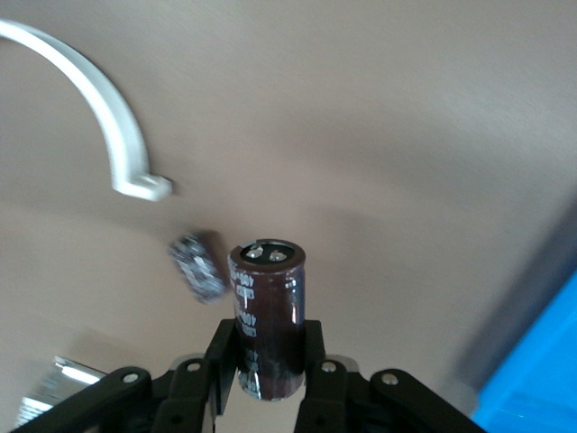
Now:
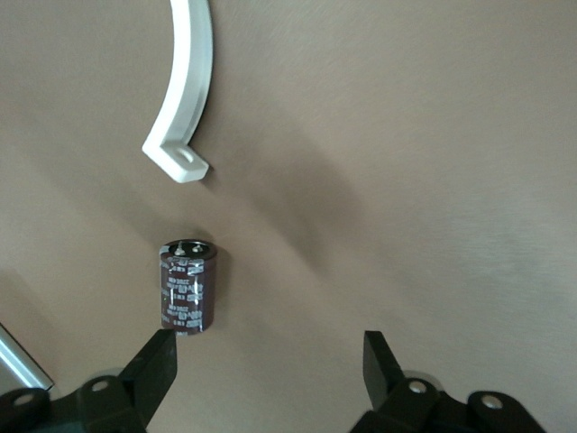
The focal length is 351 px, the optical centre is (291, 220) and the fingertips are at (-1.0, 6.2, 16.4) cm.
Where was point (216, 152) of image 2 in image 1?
[169, 167]
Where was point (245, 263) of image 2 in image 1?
[234, 233]
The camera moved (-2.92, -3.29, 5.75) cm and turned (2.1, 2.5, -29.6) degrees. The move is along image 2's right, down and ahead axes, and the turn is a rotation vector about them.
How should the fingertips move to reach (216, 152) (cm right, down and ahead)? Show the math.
In image 1: (169, 167)
Lens distortion: small
With the camera's turn undone = (169, 167) rotated by (-2.1, -2.5, 29.6) degrees = (193, 121)
Disparity in y = 121 - 152 = -31 px
Pixels from centre = 121 - 220 = -99 px
Depth = (focal length · move down - pixels from centre · move ahead) / disparity = (351 · (-3.29) - (-99) · 5.75) / (-31) = (-1154.79 - (-569.25)) / (-31) = -585.54 / (-31) = 18.9 cm
Right of the camera = (x - centre x) · depth / focal length = (216 - 291) · 18.9 / 351 = -4.0 cm
Down from the camera = (y - centre y) · depth / focal length = (152 - 220) · 18.9 / 351 = -3.7 cm
From the fingertips = (right, down, depth) - fingertips = (-4.0, -3.7, 18.9) - (-1.0, 6.2, 16.4) = (-3.0, -9.9, 2.5) cm
Between the fingers? no
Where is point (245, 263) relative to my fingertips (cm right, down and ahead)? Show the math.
In image 1: (234, 233)
Lens distortion: small
With the camera's turn undone = (234, 233) rotated by (-2.1, -2.5, 29.6) degrees = (217, 211)
Disparity in y = 211 - 263 = -52 px
Pixels from centre = 211 - 220 = -9 px
Depth = (focal length · move down - pixels from centre · move ahead) / disparity = (351 · (-3.29) - (-9) · 5.75) / (-52) = (-1154.79 - (-51.75)) / (-52) = -1103.04 / (-52) = 21.2 cm
Right of the camera = (x - centre x) · depth / focal length = (245 - 291) · 21.2 / 351 = -2.8 cm
Down from the camera = (y - centre y) · depth / focal length = (263 - 220) · 21.2 / 351 = 2.6 cm
From the fingertips = (right, down, depth) - fingertips = (-2.8, 2.6, 21.2) - (-1.0, 6.2, 16.4) = (-1.8, -3.6, 4.8) cm
Between the fingers? no
